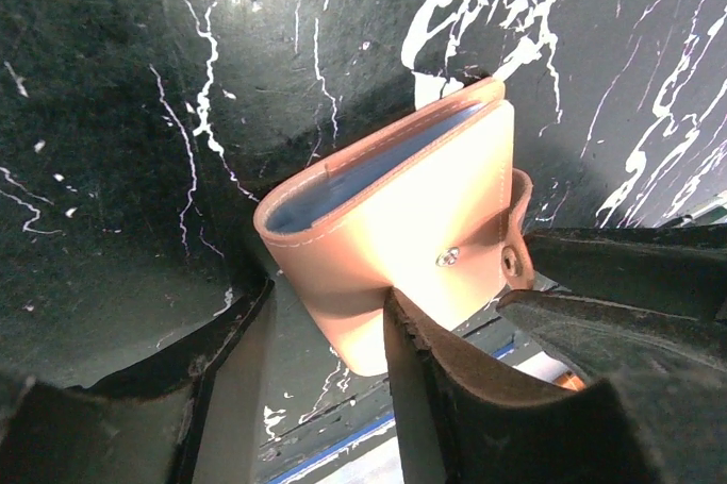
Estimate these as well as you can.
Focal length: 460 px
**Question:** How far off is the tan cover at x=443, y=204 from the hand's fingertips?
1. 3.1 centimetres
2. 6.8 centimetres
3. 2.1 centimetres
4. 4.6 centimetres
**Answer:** 4.

